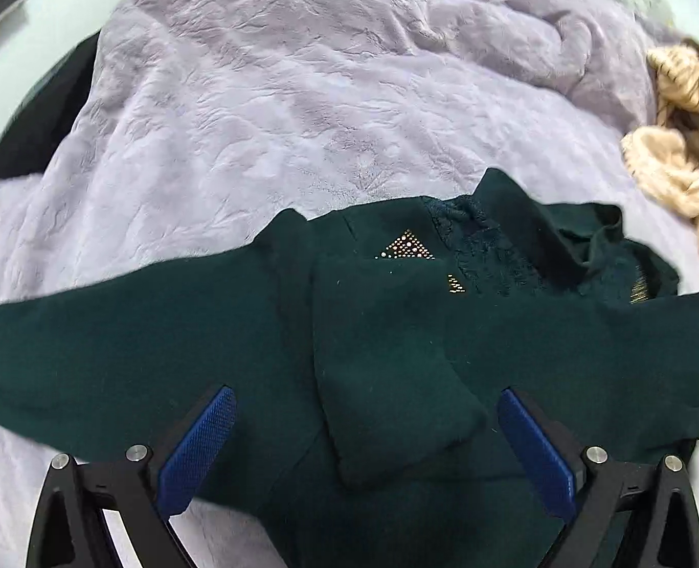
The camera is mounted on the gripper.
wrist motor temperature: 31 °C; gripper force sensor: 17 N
Is the point at (393, 381) nearer than 40 centimetres to the camera or not?
yes
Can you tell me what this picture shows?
A dark green long-sleeved garment with shiny bead-like decoration lies on a soft, pale grey-lavender cover, with two blue-padded gripper fingers in the foreground.
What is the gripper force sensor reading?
17 N
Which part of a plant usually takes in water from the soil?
The roots
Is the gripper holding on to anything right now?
No, its fingers are open and nothing is gripped between them.
Depth of the spot at pixel (511, 302) from the viewer? A rough figure will do. Don't use digits.
eighteen centimetres
What is the depth value of the green sweater at (413, 335)? A rough figure will do. Don't use digits.
sixteen centimetres
What's the straight distance from the bed at (286, 100) over to the point at (393, 381)? A rough figure will do. Don't use digits.
twenty-five centimetres
